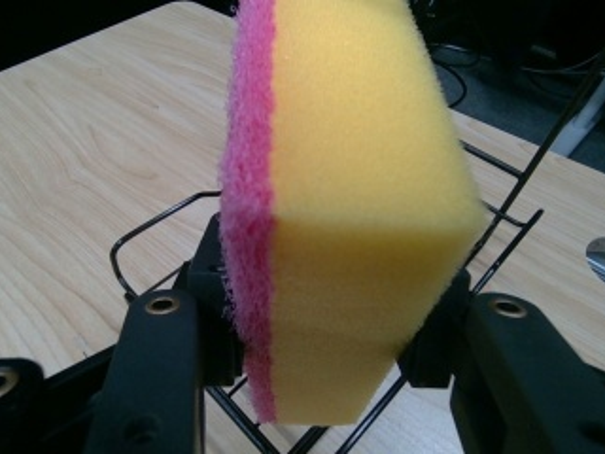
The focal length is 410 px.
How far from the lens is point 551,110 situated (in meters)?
1.534

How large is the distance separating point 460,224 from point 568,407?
0.096ft

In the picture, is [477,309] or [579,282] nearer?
[477,309]

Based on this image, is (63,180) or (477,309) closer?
(477,309)

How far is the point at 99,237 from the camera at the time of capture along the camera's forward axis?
275 mm

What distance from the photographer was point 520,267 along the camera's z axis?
0.274 meters

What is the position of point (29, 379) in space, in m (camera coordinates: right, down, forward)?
(-0.040, 0.022, 0.058)

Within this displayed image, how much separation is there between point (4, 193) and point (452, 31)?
5.985 feet

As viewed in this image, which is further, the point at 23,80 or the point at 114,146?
the point at 23,80

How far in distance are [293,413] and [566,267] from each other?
0.246 m

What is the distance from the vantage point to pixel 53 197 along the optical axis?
0.297 meters

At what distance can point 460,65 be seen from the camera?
170.8 cm

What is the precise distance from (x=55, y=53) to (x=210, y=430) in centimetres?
43.2

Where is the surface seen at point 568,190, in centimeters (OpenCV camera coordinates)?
(20.1, -2.8, 32.2)

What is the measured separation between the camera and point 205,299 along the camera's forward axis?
0.078 metres

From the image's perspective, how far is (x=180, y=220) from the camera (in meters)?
0.289

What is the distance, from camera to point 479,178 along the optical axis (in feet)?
1.075
